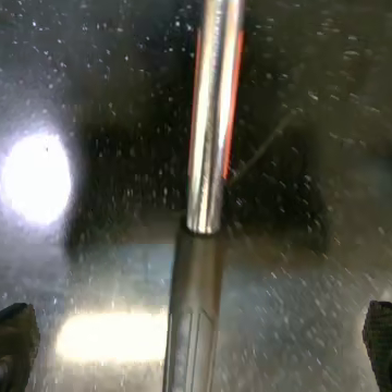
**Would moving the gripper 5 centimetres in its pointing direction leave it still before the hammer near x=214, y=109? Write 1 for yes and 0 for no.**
0

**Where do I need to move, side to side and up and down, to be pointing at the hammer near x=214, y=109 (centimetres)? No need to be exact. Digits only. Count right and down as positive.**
(0, -5)

